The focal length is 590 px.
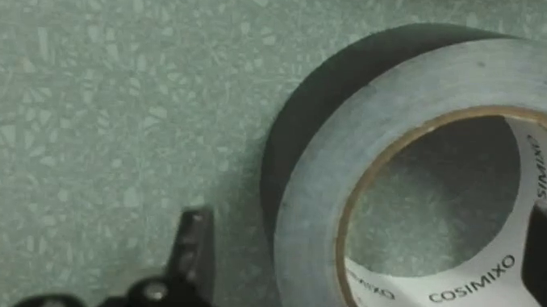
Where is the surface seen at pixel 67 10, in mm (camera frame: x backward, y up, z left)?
(-192, 47, 68)

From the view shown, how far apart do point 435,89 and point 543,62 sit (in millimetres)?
29

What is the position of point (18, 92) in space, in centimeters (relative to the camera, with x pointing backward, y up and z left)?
(-19.8, 2.1, 8.7)

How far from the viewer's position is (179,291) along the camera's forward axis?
116 millimetres

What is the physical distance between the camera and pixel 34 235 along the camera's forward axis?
21.3 cm

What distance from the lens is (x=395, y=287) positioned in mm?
224

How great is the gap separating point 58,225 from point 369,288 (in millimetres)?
114

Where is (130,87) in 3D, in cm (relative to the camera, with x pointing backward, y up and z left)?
(-20.1, 2.3, 4.9)

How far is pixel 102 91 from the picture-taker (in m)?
0.201

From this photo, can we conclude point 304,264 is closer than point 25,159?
Yes

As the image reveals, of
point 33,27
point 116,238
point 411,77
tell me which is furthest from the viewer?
point 116,238

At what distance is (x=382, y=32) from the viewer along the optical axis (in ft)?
0.664

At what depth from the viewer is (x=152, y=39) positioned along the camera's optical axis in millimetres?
198

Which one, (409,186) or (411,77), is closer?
(411,77)

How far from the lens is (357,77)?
16.4 cm

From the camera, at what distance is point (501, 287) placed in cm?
21.2

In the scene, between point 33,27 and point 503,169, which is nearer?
point 33,27

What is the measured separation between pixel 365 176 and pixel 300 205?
0.019 metres

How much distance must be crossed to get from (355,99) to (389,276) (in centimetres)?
10.1

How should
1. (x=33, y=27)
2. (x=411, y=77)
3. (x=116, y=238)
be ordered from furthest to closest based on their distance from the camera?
(x=116, y=238) > (x=33, y=27) > (x=411, y=77)

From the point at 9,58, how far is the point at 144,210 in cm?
7.0

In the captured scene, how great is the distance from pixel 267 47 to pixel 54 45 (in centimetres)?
7.1

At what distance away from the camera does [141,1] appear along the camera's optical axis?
7.62 inches
